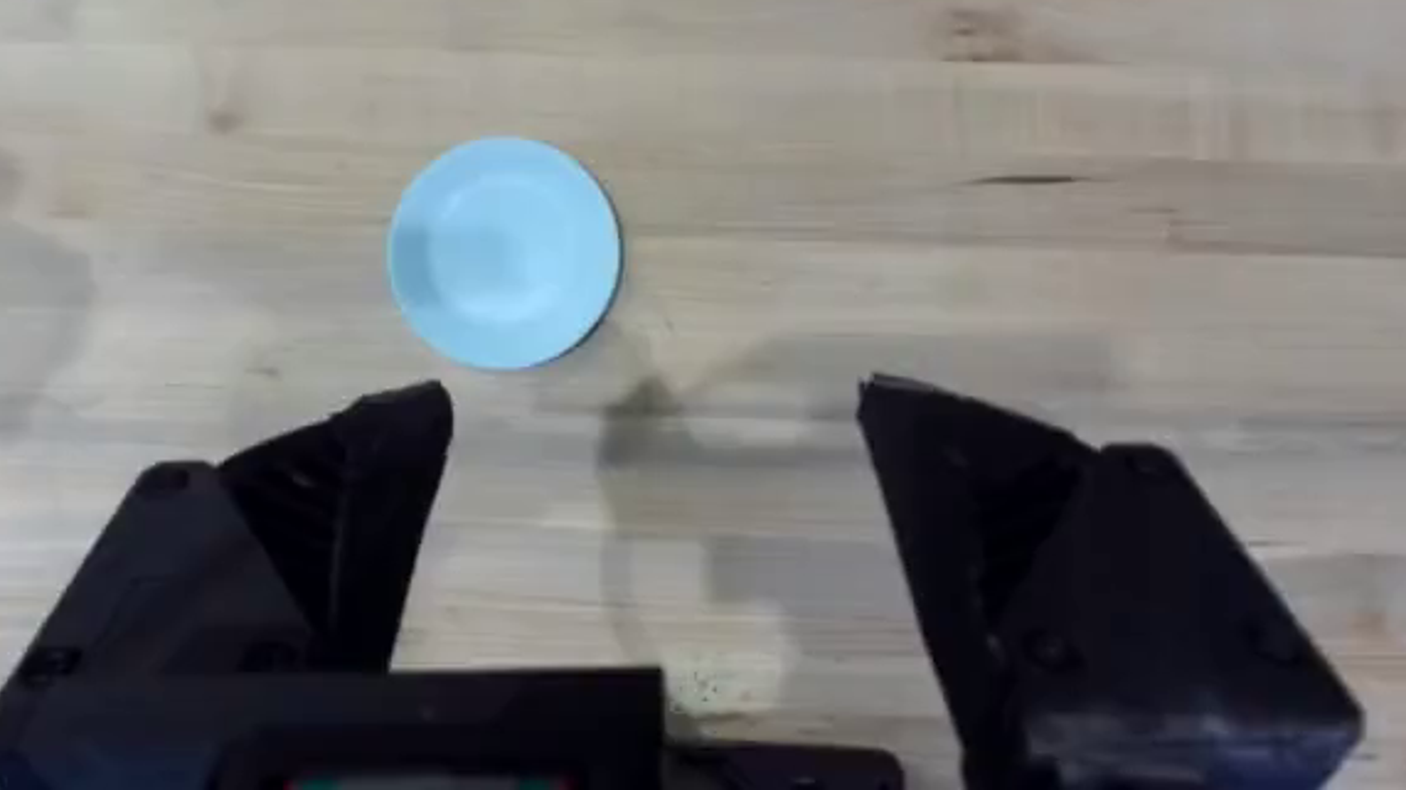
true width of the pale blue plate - 11.5 centimetres
